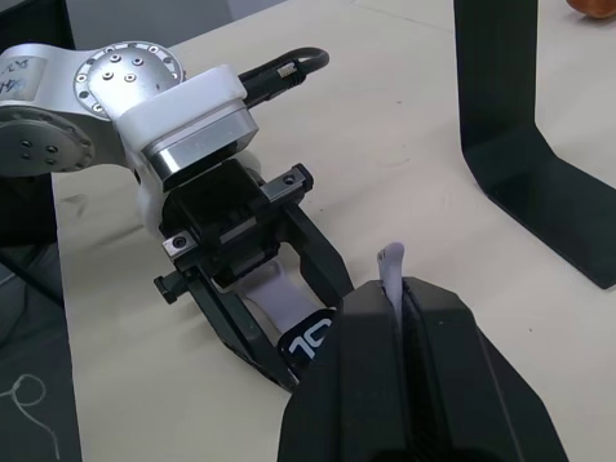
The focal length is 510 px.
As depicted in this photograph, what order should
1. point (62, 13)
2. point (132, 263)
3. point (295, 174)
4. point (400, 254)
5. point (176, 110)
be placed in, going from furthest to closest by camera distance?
1. point (62, 13)
2. point (132, 263)
3. point (295, 174)
4. point (176, 110)
5. point (400, 254)

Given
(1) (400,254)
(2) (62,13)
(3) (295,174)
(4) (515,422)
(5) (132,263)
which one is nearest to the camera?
(4) (515,422)

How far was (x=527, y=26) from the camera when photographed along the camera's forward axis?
0.830 feet

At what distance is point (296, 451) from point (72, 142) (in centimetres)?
24.3

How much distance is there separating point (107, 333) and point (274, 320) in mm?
96

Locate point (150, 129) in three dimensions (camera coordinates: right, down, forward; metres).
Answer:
(-0.055, -0.035, 0.182)

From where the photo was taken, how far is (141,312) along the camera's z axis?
0.28 meters

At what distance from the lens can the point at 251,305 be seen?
0.862 feet

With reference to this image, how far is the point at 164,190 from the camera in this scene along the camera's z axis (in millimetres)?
210

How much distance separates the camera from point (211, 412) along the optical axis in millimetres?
217

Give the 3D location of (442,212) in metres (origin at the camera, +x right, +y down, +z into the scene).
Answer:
(0.074, -0.010, 0.278)

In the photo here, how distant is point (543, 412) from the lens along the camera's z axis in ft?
0.21

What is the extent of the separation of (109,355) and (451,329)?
9.17 inches

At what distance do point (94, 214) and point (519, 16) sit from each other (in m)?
0.31

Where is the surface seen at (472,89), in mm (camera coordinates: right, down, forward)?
(87, -75, 267)

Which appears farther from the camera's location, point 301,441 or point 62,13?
point 62,13

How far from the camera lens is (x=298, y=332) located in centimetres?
21.8

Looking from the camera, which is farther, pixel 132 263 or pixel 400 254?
pixel 132 263

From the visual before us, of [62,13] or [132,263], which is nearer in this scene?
[132,263]

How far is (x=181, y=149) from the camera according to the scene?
18.5cm

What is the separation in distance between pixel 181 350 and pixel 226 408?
0.05 m

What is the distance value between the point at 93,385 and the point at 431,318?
0.23 meters

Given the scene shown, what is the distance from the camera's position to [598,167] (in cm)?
27.3
